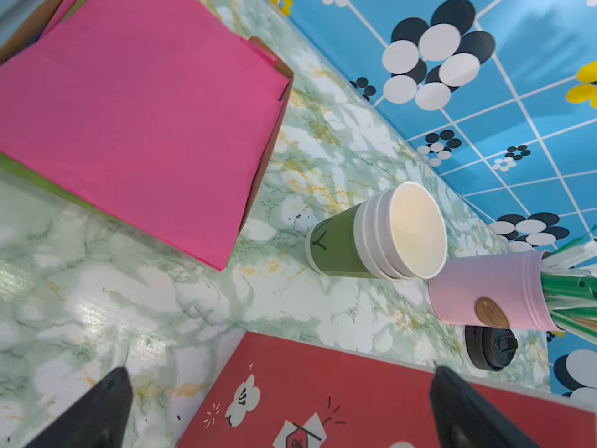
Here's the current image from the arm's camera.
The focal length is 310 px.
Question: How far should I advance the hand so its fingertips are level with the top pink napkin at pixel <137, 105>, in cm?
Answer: 20.7

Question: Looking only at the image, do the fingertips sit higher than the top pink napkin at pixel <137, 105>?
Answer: no

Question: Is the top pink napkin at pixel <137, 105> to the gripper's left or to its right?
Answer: left

